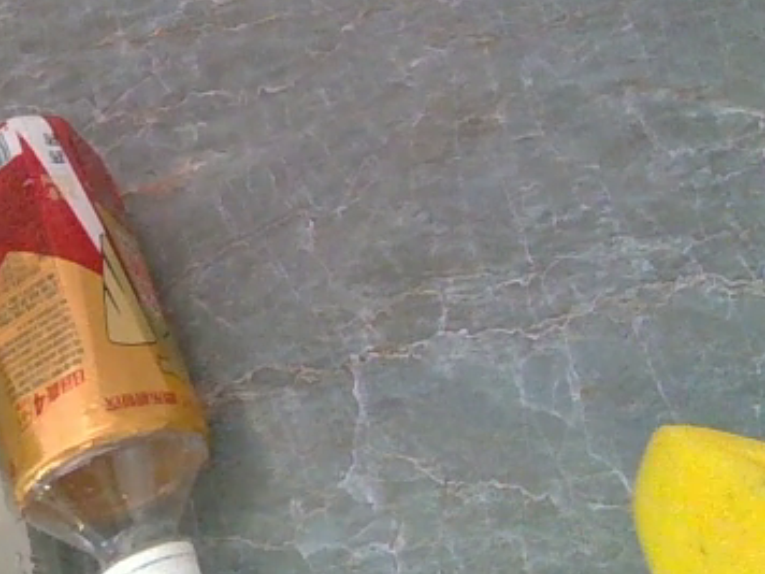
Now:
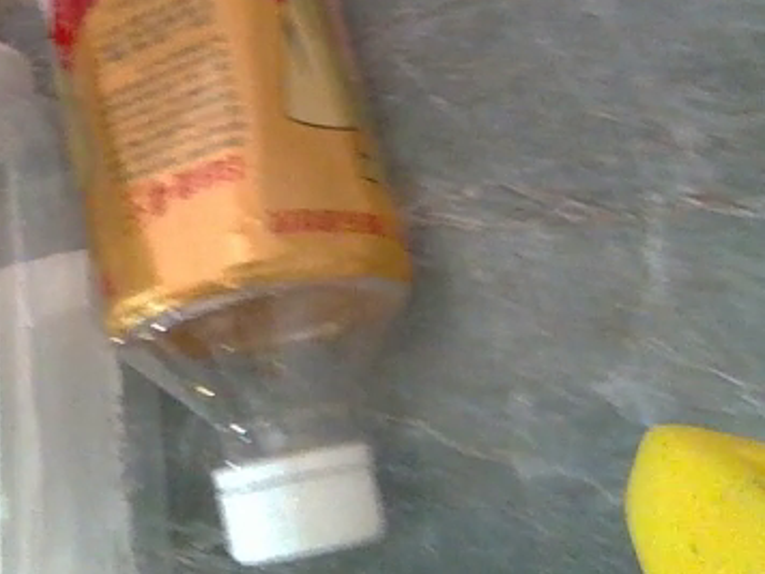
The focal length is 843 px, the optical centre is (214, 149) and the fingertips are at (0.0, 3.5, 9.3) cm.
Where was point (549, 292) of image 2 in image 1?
[302, 430]
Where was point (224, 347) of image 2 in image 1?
[86, 489]
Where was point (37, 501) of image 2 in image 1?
out of view
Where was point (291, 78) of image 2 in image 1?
[110, 318]
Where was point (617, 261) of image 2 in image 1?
[338, 400]
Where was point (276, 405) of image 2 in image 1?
[125, 524]
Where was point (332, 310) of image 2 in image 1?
[152, 455]
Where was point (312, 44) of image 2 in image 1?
[122, 296]
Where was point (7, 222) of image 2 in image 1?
out of view
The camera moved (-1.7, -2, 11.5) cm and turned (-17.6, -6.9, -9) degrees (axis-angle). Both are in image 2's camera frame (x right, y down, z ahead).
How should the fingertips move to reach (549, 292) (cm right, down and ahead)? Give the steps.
Same point in image 1: (302, 430)
Lens distortion: small
Corrected for the turn = (302, 430) rotated by (17.6, 6.9, 9) degrees = (375, 182)
Parallax in x = 375 - 549 = -174 px
Pixels from centre = 375 - 214 = 161 px
Depth = (focal length * move right - pixels from centre * move ahead) / parallax = (843 * (-1.7) - 161 * 11.5) / (-174) = (-1433.1 - 1851.5) / (-174) = -3284.6 / (-174) = 18.9 cm
Right of the camera = (x - centre x) * depth / focal length = (549 - 214) * 18.9 / 843 = 7.5 cm
Down from the camera = (y - centre y) * depth / focal length = (292 - 149) * 18.9 / 843 = 3.2 cm
Offset = (right, down, depth) - fingertips = (7.5, 3.2, 18.9) - (0.0, 3.5, 9.3) = (7.5, -0.3, 9.6) cm
Would closing now pinch that exact spot? no
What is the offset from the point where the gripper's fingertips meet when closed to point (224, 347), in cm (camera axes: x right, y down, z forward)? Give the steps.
Same point in image 1: (86, 489)
Lens distortion: small
Corrected for the turn = (86, 489) rotated by (17.6, 6.9, 9) degrees = (166, 198)
Parallax in y = 198 - 347 = -149 px
Pixels from centre = 198 - 149 = 49 px
Depth = (focal length * move down - pixels from centre * move ahead) / parallax = (843 * (-2) - 49 * 11.5) / (-149) = (-1686 - 563.5) / (-149) = -2249.5 / (-149) = 15.1 cm
Right of the camera = (x - centre x) * depth / focal length = (224 - 214) * 15.1 / 843 = 0.2 cm
Down from the camera = (y - centre y) * depth / focal length = (347 - 149) * 15.1 / 843 = 3.5 cm
Offset = (right, down, depth) - fingertips = (0.2, 3.5, 15.1) - (0.0, 3.5, 9.3) = (0.2, 0.0, 5.8) cm
Would closing now pinch that exact spot? no
